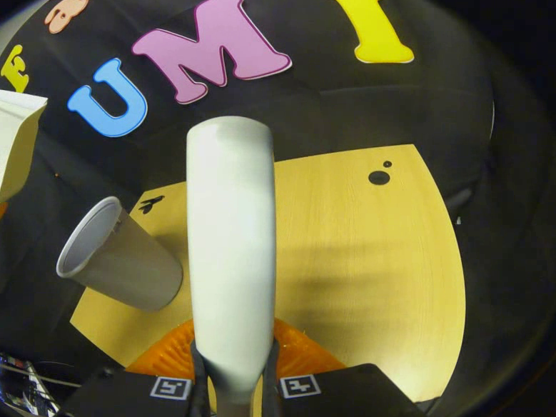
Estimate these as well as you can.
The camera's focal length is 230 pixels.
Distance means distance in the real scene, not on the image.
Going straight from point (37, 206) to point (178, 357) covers 111.2 cm.
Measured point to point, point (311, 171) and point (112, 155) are 83.8 cm apart.
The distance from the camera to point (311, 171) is 69.3 cm.
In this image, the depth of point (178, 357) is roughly 7.2 cm.
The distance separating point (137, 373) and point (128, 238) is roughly 39.5 cm.
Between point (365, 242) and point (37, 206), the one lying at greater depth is point (37, 206).
